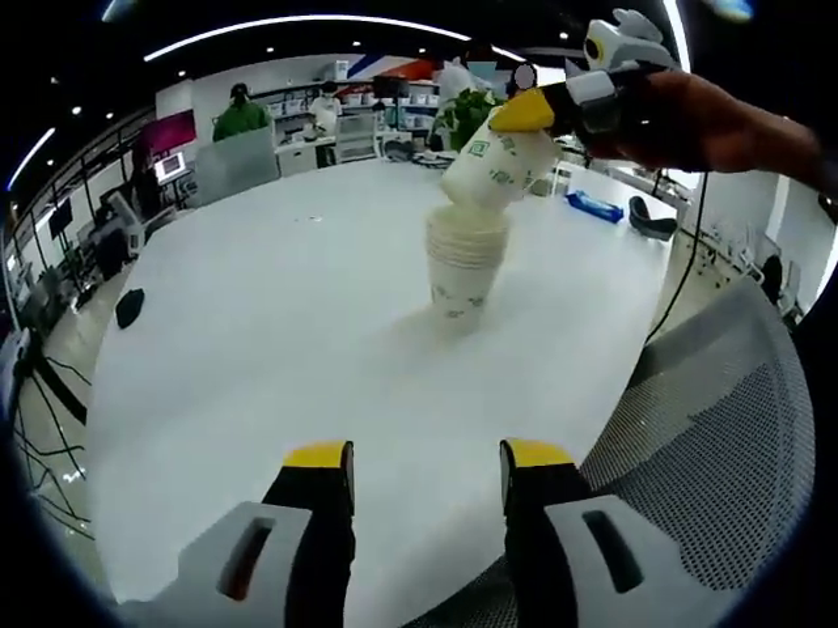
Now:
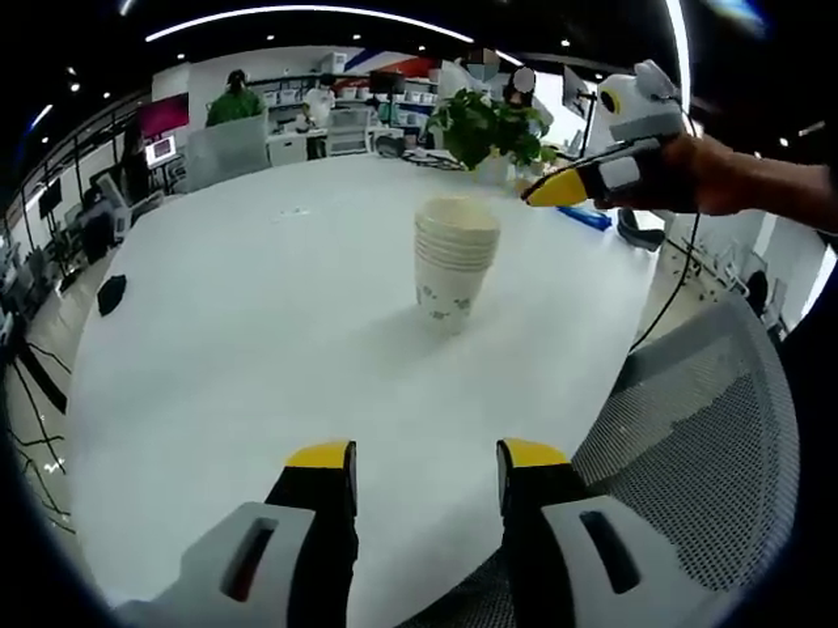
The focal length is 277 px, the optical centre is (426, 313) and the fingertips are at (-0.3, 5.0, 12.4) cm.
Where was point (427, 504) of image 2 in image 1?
[434, 506]
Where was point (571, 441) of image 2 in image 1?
[586, 437]
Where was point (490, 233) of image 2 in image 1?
[501, 230]
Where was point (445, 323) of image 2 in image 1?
[460, 322]
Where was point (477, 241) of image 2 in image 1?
[488, 238]
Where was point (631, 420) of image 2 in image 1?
[650, 413]
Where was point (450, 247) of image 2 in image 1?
[461, 246]
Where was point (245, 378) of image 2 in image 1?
[259, 385]
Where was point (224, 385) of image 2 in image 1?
[238, 392]
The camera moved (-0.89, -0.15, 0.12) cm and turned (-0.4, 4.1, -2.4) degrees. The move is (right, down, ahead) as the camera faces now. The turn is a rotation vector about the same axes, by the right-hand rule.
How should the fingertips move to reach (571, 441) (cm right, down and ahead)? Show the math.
Match in image 1: (586, 437)
Lens distortion: too large to triangulate
Depth ≈ 20.2 cm
Right of the camera ≈ 12.8 cm
Down from the camera ≈ 11.3 cm
From the fingertips = (right, down, depth) − fingertips = (12.8, 11.3, 20.2) − (-0.3, 5.0, 12.4) = (13.1, 6.3, 7.8) cm
Between the fingers? no
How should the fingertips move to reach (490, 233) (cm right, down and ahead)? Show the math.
Match in image 1: (501, 230)
Lens distortion: small
Corrected for the turn = (501, 230) rotated by (0.4, -4.1, 2.4) degrees = (484, 232)
Disparity in x = 484 − 490 = -6 px, too small to triangulate
Depth ≈ 20.5 cm
Right of the camera ≈ 4.9 cm
Down from the camera ≈ -6.2 cm
From the fingertips = (right, down, depth) − fingertips = (4.9, -6.2, 20.5) − (-0.3, 5.0, 12.4) = (5.2, -11.2, 8.1) cm
Between the fingers? no
